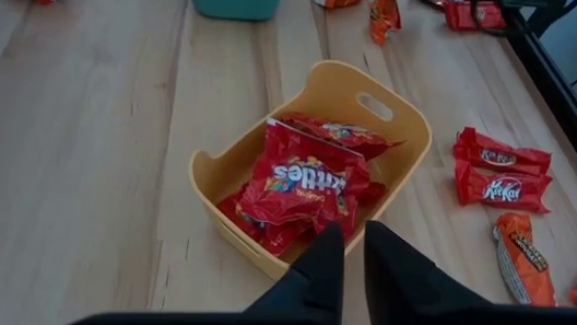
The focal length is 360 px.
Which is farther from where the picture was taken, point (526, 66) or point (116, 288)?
point (526, 66)

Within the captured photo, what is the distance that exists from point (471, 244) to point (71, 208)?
0.286 meters

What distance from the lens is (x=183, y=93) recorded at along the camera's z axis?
0.311m

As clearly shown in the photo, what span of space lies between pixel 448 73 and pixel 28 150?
386mm

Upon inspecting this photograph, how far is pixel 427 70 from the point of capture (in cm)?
37.8

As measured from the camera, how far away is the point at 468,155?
0.997ft

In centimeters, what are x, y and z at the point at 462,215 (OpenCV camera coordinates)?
(14.1, 4.2, 27.8)

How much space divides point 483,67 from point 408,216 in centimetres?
23.6

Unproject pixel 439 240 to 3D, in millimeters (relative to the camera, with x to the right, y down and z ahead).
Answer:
(115, 59, 262)

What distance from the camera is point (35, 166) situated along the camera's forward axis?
255mm

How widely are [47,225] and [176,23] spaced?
223mm

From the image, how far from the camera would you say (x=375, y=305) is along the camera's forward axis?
83 mm

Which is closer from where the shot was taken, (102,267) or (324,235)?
(324,235)

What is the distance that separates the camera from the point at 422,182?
292 mm

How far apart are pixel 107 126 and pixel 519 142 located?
36.9cm

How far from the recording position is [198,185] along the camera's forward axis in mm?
209

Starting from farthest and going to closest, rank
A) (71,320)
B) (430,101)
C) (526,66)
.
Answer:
(526,66) > (430,101) > (71,320)

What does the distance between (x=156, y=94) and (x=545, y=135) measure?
1.232ft

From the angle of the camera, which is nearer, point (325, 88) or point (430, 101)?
point (325, 88)

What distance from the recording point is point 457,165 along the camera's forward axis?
0.946ft

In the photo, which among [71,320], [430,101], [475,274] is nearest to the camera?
[71,320]

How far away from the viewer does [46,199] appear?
24.2 cm

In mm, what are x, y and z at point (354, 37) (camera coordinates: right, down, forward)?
(73, -137, 393)
